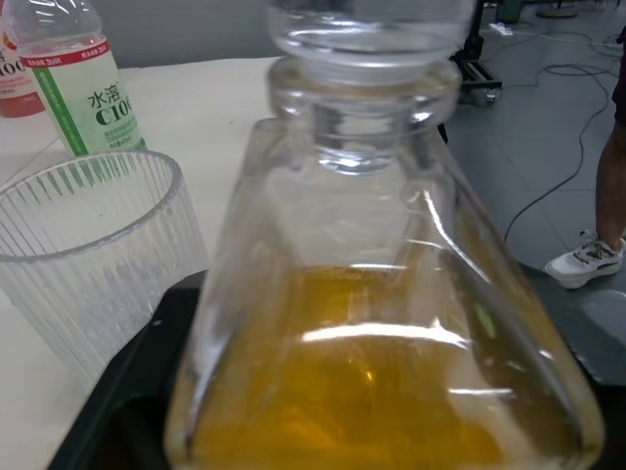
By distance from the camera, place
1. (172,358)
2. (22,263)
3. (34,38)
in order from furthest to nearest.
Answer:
(34,38) > (22,263) > (172,358)

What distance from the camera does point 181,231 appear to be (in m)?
0.13

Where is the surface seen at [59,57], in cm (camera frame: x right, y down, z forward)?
(-17.9, -12.4, 26.7)

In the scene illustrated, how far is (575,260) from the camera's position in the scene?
119.3 cm

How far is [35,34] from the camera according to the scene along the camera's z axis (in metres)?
0.26

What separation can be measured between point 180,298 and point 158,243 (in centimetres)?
6.4

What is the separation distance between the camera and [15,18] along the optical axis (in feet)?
0.83

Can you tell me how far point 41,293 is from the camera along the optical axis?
114mm

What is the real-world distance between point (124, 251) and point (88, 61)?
0.774 ft

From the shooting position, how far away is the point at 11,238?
0.13 metres

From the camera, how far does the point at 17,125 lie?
44.6 centimetres

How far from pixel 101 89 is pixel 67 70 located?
24 millimetres

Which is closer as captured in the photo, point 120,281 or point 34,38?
point 120,281

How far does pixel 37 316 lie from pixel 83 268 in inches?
1.17

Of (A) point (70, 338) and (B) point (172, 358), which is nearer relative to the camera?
(B) point (172, 358)

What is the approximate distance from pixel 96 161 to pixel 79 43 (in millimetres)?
175

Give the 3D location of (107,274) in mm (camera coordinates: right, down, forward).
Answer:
(-62, 12, 114)

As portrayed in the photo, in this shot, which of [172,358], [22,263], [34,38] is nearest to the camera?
[172,358]

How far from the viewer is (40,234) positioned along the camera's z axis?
14.3cm

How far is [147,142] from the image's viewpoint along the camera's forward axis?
1.256ft

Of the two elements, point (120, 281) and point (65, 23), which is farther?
point (65, 23)

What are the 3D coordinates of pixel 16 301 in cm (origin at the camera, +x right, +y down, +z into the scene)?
(-9.3, 2.1, 11.9)
